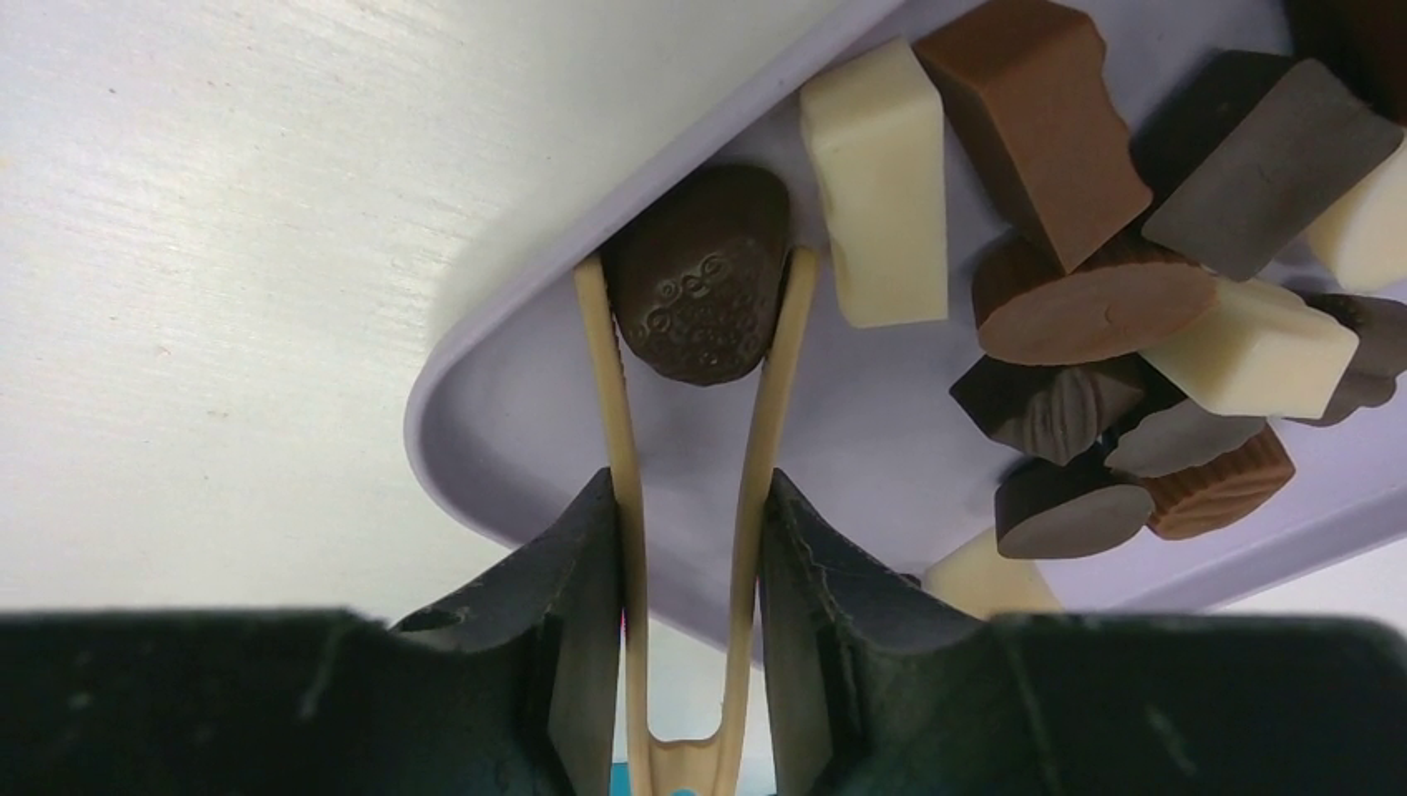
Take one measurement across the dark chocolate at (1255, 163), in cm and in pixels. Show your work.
Actual size: about 2.8 cm
Opposite edges: (1185, 90), (1310, 221)
Apparent size = sqrt((1310 - 1185)^2 + (221 - 90)^2) = 181 px
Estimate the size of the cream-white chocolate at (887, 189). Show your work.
Actual size: about 3.8 cm
Opposite edges: (858, 58), (916, 320)
Apparent size = sqrt((916 - 858)^2 + (320 - 58)^2) = 268 px
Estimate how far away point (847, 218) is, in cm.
9.7
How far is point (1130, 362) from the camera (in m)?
0.136
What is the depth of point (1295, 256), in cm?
13.1
